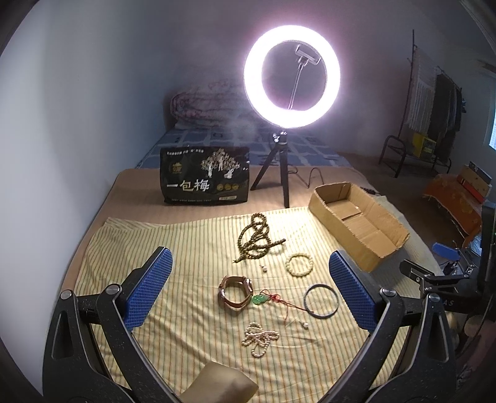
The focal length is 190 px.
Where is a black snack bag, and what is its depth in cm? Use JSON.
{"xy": [204, 175], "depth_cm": 47.9}
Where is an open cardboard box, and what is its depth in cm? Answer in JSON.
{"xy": [356, 223], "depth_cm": 46.4}
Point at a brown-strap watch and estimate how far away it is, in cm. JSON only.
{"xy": [235, 291], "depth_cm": 30.8}
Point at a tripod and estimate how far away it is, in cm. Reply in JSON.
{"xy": [283, 160], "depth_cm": 49.6}
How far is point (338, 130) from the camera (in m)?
1.805
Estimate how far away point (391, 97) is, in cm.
153.9
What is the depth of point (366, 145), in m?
1.908
